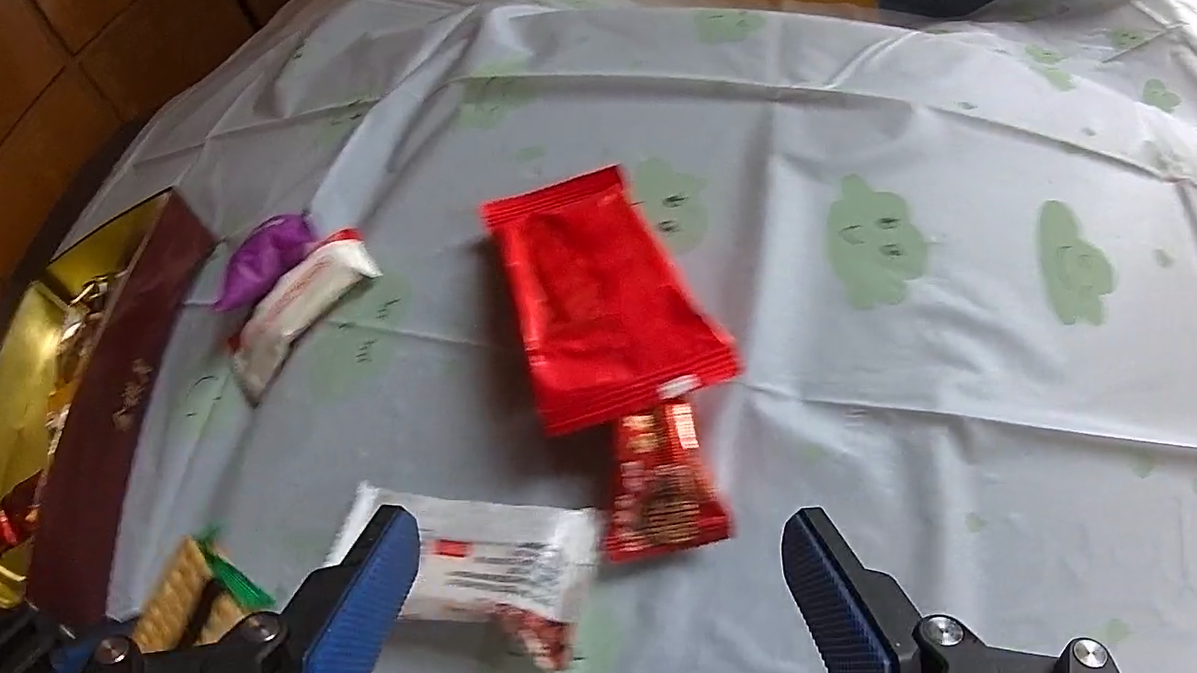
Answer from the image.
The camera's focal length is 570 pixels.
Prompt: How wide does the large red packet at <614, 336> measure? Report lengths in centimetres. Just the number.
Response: 5.4

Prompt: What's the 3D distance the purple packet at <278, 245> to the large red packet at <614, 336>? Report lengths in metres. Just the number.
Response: 0.174

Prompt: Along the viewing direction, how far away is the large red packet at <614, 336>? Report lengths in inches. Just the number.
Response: 7.0

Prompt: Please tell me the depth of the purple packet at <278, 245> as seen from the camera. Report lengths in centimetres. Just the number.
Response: 23.4

